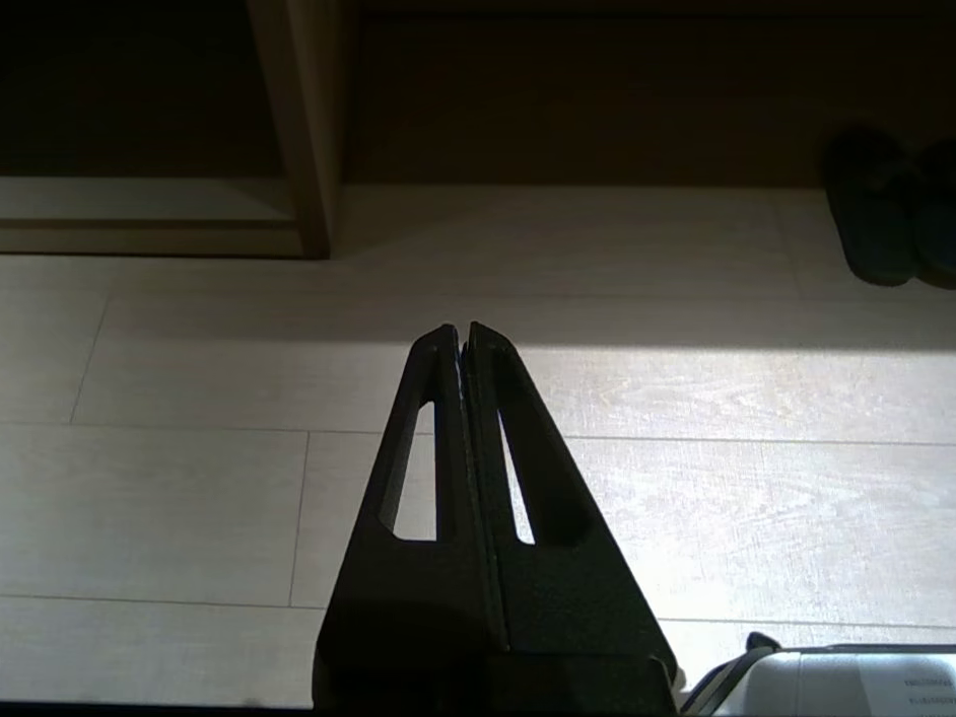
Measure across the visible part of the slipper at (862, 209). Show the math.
Physical span ≈ 10.1 cm
Edge pixels: (835, 217), (912, 197)
Span in the image = √((912 − 835)² + (217 − 197)²) = 80 px
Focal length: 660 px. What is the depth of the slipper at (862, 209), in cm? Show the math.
Depth = focal length × physical span ÷ span in the image = 660 × 10.1 ÷ 80 = 83.3 cm
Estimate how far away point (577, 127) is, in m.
0.983
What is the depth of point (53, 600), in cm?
69.0
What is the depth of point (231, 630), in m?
0.671
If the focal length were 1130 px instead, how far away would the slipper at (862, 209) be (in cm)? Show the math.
Depth = focal length × physical span ÷ span in the image = 1130 × 10.1 ÷ 80 = 142.7 cm
